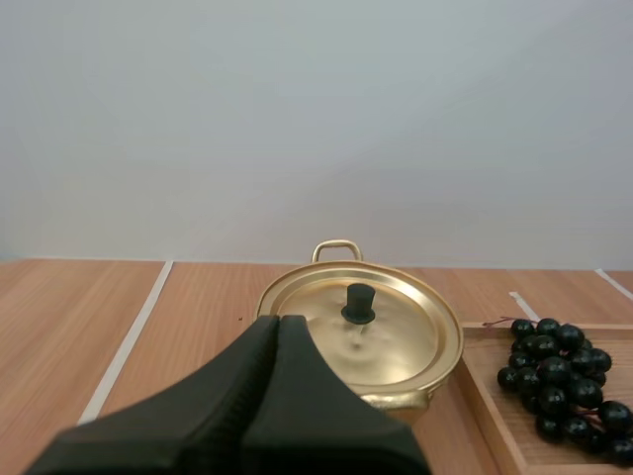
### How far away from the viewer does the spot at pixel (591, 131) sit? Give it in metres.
around 0.462 metres

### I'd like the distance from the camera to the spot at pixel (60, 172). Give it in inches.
around 17.5 inches

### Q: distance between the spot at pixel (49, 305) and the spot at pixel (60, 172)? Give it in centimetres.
around 15.3 centimetres

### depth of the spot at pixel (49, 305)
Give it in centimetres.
around 41.3 centimetres

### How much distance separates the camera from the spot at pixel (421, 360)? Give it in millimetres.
around 279 millimetres

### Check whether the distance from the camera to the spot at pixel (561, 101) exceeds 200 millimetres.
yep

